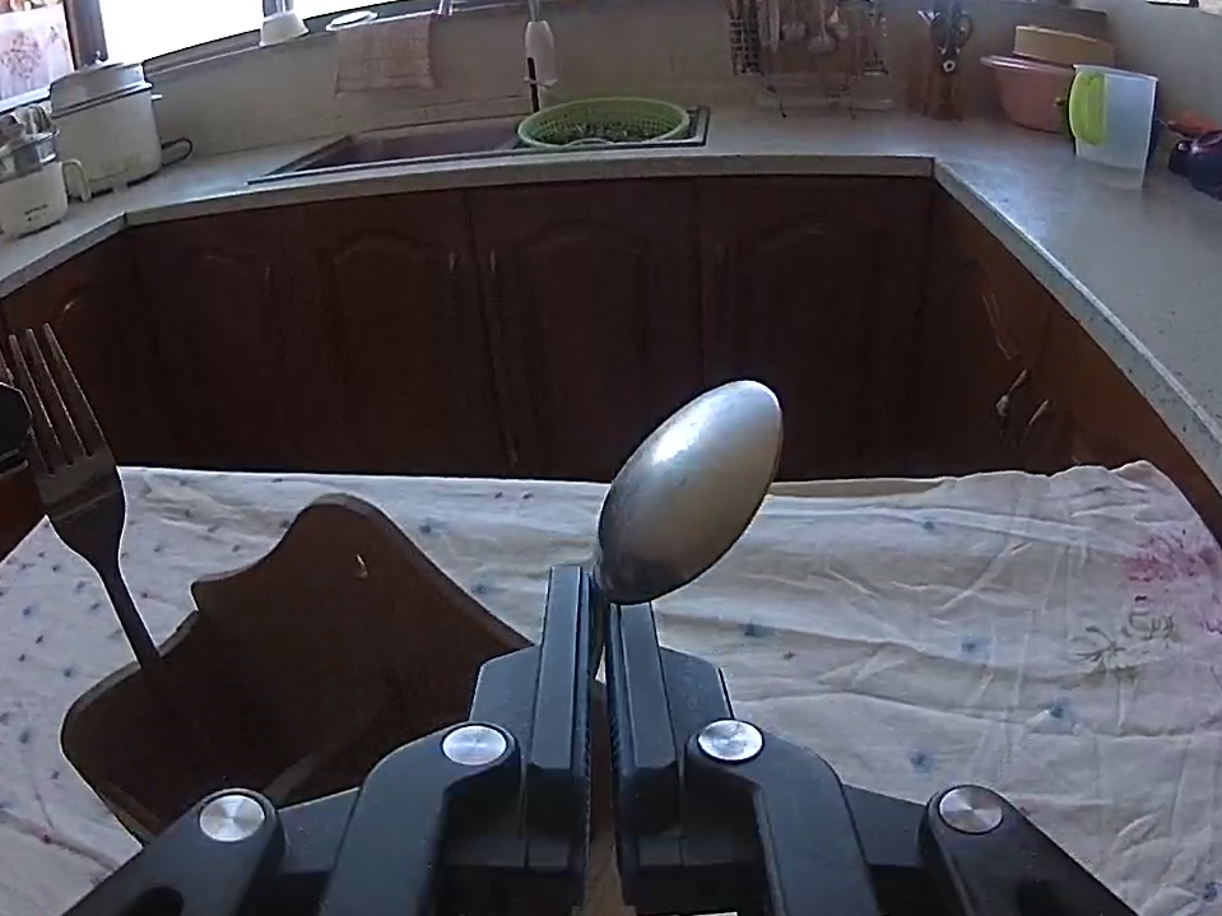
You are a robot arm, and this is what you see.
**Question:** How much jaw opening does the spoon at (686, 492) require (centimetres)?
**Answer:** Roughly 1.9 centimetres.

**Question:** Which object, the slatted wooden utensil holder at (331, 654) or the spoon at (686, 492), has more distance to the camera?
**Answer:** The slatted wooden utensil holder.

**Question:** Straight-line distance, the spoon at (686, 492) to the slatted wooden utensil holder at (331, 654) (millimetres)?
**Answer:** Best guess: 121 millimetres.

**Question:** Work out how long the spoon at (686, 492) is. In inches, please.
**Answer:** Approximately 1.5 inches.

